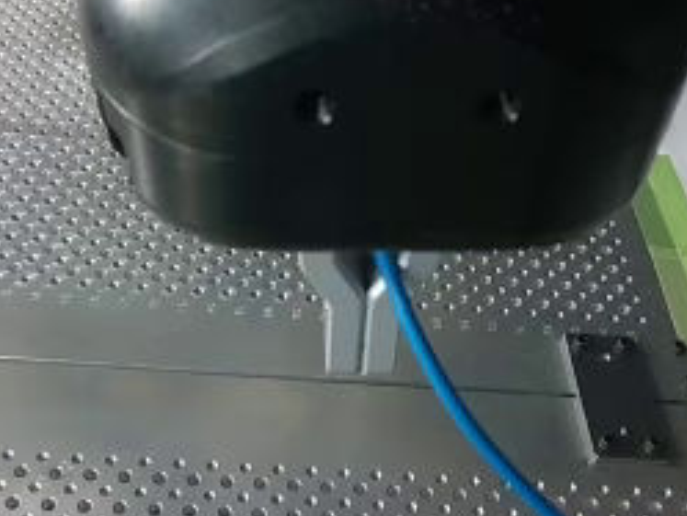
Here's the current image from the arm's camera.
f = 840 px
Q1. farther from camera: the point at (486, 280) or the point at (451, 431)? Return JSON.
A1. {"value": "point at (486, 280)"}

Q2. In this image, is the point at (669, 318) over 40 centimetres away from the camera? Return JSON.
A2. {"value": true}

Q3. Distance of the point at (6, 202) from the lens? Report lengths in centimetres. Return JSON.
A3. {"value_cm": 62.5}

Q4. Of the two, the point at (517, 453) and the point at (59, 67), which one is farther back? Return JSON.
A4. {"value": "point at (59, 67)"}

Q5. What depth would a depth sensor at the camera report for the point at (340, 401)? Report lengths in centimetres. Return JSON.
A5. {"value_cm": 53.9}

